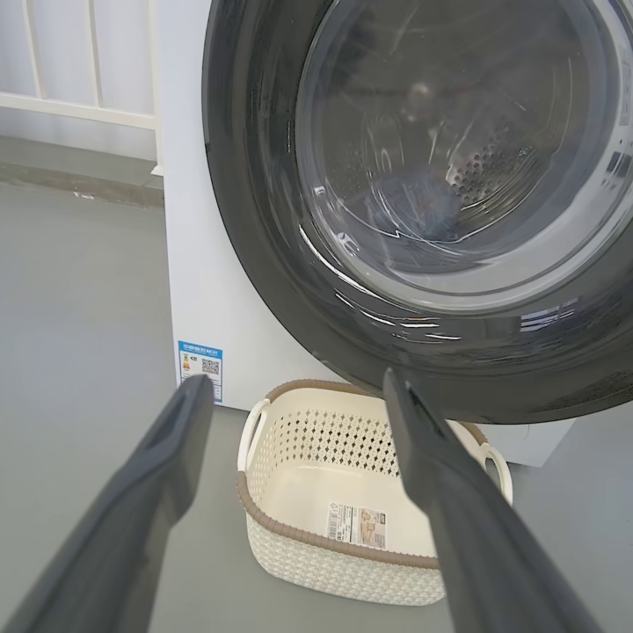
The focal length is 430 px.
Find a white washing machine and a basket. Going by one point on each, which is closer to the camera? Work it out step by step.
White washing machine: at (505, 192), depth ≈ 44.3 cm
Basket: at (322, 489), depth ≈ 57.8 cm
Compare the depths: 44.3 < 57.8
Closer: white washing machine
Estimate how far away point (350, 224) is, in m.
0.48
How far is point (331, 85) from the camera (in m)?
0.41
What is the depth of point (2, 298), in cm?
83.3
